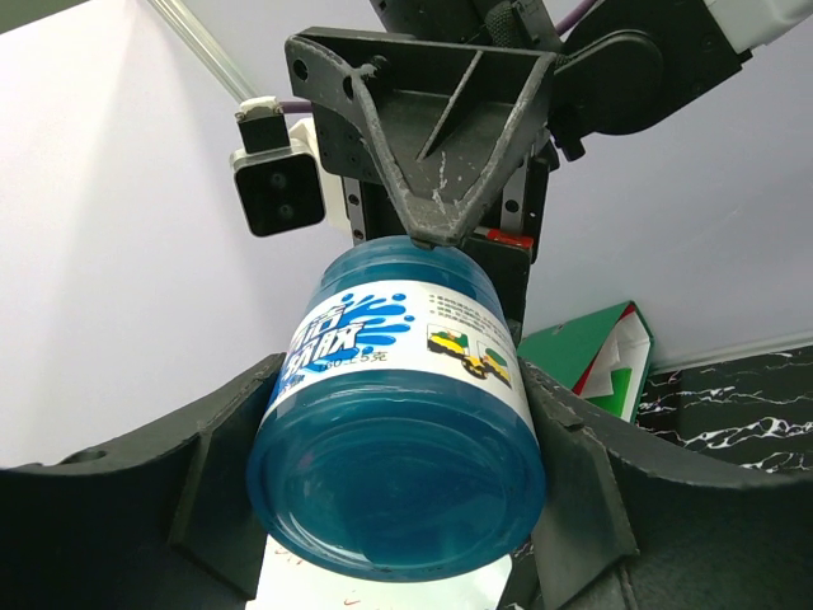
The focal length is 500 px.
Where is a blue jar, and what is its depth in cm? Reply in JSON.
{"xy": [396, 464], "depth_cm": 9.6}
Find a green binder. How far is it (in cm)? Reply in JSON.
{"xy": [597, 355], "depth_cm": 63.9}
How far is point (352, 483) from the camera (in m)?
0.099
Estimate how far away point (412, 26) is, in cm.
24.1
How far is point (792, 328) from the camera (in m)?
0.639
